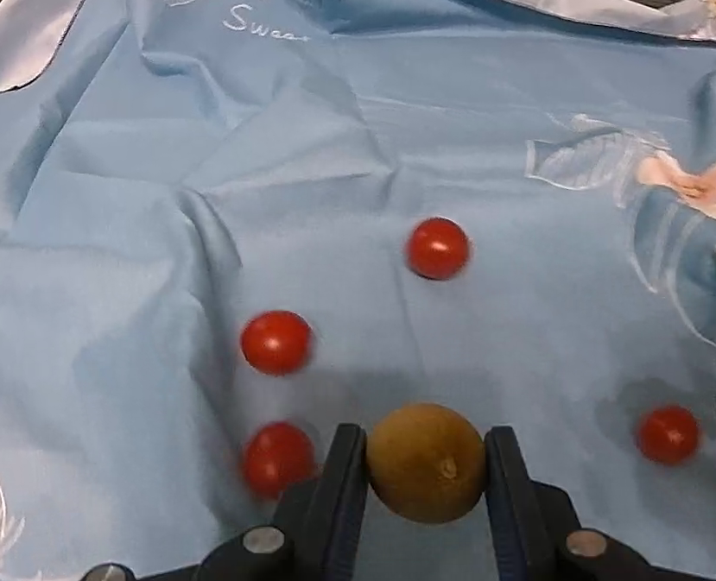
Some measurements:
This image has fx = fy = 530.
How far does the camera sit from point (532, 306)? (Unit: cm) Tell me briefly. Point (532, 306) lies at roughly 25.7 centimetres from the camera.
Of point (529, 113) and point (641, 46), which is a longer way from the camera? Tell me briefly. Of point (529, 113) and point (641, 46), the one sitting further away is point (641, 46).
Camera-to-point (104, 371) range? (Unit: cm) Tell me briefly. The depth of point (104, 371) is 21.4 centimetres.
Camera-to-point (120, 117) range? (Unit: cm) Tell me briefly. Point (120, 117) appears at a camera distance of 35.4 centimetres.
